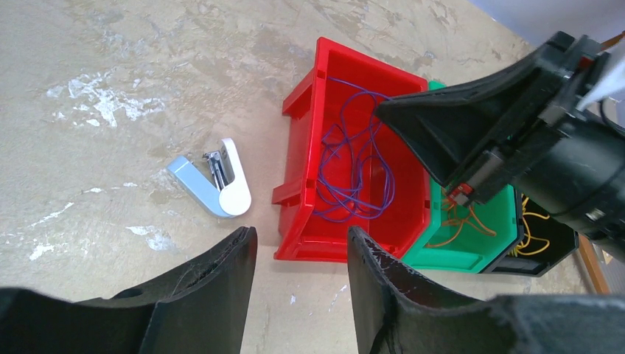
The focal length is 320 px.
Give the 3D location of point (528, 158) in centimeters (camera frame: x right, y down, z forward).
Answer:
(11.1, -1.1, 16.5)

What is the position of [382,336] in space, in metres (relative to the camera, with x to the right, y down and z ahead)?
(0.015, 0.036, 0.072)

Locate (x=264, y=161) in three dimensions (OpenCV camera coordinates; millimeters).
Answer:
(-49, -17, 300)

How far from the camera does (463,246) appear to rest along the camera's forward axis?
14.51 inches

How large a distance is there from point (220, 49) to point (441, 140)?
21.9cm

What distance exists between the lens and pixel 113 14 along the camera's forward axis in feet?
0.862

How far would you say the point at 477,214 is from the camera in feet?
1.189

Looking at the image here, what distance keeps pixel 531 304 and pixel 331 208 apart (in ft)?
0.947

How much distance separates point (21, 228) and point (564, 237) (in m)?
0.535

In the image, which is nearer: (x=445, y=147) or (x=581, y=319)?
(x=581, y=319)

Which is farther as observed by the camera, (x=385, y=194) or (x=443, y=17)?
(x=443, y=17)

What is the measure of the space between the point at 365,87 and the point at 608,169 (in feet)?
0.645

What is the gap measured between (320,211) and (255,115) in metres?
0.113

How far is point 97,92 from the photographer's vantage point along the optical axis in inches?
9.74

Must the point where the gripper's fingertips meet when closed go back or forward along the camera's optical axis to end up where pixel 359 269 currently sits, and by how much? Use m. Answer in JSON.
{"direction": "back", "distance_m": 0.042}

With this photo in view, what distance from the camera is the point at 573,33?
21.60 inches

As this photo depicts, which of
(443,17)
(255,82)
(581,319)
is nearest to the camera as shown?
(581,319)

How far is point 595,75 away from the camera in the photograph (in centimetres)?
14.9

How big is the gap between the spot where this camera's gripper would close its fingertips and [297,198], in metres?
0.103

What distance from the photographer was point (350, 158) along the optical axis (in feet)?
1.125

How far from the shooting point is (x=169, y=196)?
258mm

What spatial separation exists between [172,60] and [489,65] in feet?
1.523

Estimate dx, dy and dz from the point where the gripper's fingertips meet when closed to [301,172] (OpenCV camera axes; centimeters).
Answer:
(-0.6, -3.1, 11.4)

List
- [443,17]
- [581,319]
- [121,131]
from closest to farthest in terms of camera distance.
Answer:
[581,319] < [121,131] < [443,17]

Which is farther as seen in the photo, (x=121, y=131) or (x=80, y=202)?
(x=121, y=131)

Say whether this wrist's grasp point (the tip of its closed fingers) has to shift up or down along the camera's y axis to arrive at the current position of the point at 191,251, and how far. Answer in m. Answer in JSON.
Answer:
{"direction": "down", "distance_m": 0.034}

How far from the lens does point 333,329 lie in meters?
0.301
